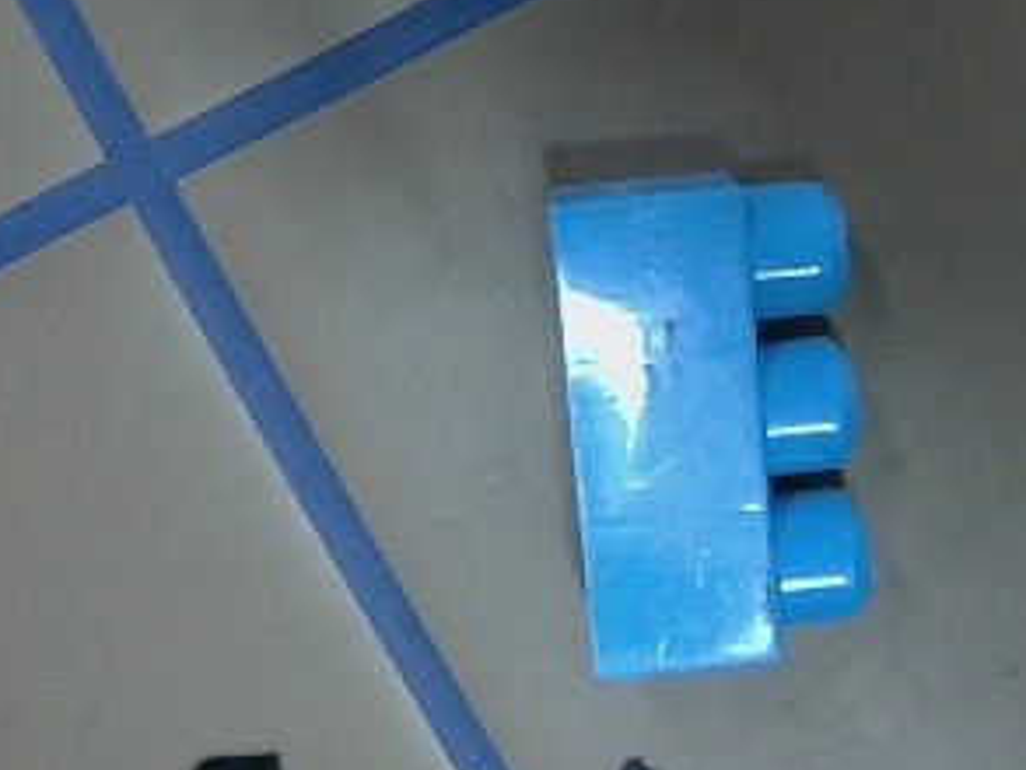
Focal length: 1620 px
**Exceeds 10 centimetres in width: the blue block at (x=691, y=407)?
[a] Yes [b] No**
b

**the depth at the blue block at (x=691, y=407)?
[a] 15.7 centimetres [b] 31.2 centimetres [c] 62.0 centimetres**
b

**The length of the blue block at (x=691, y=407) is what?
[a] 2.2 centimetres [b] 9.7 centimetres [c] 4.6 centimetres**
b

